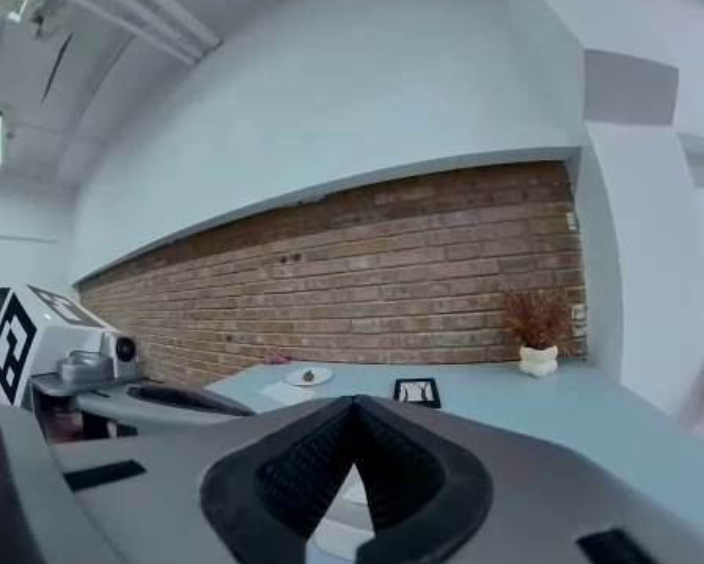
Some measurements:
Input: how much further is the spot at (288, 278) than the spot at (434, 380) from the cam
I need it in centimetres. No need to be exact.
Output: approximately 38 centimeters
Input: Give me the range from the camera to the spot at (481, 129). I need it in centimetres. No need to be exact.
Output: approximately 61 centimeters
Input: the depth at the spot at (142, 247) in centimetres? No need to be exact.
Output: approximately 130 centimeters
